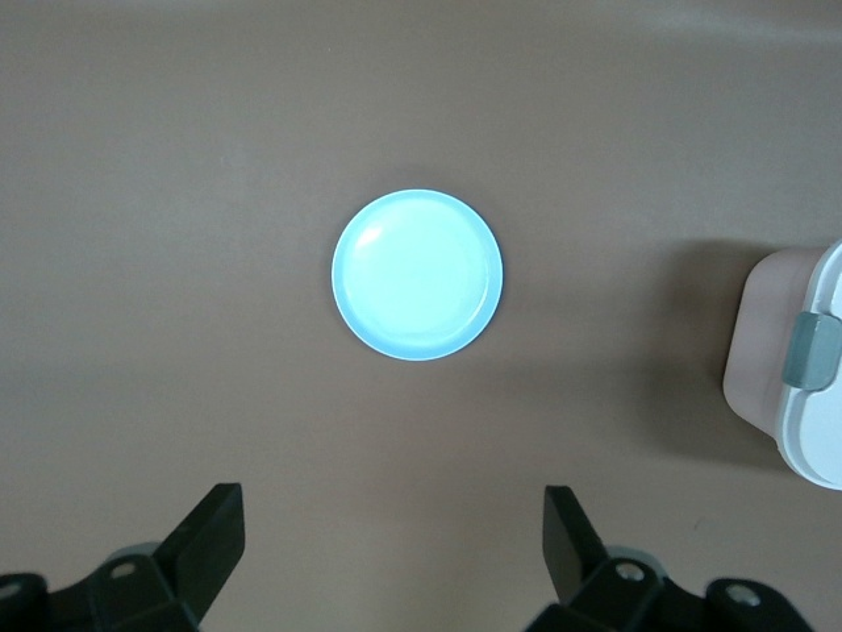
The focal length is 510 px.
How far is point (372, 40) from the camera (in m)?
0.540
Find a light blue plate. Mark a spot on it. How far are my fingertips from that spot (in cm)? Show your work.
Where the fingertips would meet: at (393, 514), depth ≈ 16.4 cm
Light blue plate: at (417, 275), depth ≈ 57.0 cm
Ahead = object depth − fingertip depth = 57.0 − 16.4 = 40.6 cm
Right of the fingertips ≈ 0.2 cm
Down from the fingertips ≈ -11.3 cm
Distance = √(ahead² + right² + down²) = √(40.6² + 0.2² + (-11.3)²) = 42.1 cm
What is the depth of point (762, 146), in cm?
55.8
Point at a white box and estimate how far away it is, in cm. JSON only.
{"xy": [807, 395], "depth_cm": 43.6}
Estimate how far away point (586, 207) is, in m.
0.566
